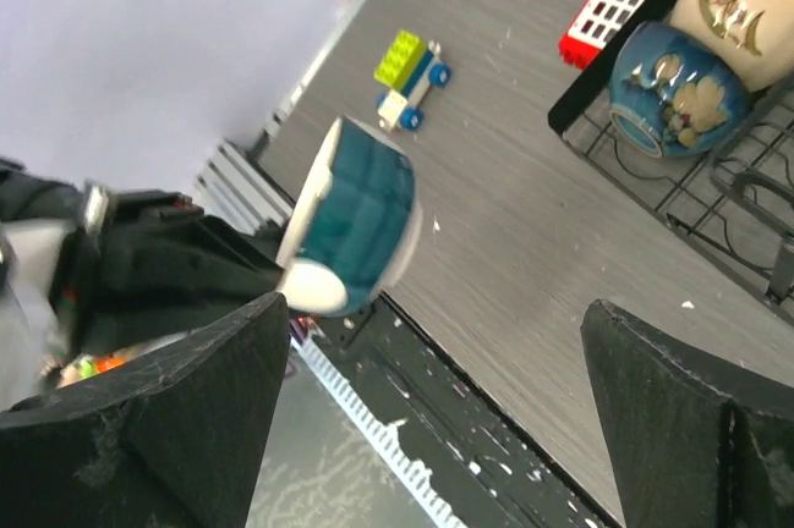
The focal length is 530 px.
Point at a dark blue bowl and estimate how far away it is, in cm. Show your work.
Pixel: (679, 99)
Edge pixels: (619, 54), (723, 140)
Apparent size = sqrt((723 - 619)**2 + (140 - 54)**2) = 135 px
True size ~ 10.7 cm
Depth = focal length * true size / apparent size = 530 * 10.7 / 135 = 42.0 cm
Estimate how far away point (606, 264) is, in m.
0.516
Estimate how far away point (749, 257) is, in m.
0.459
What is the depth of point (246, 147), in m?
0.833
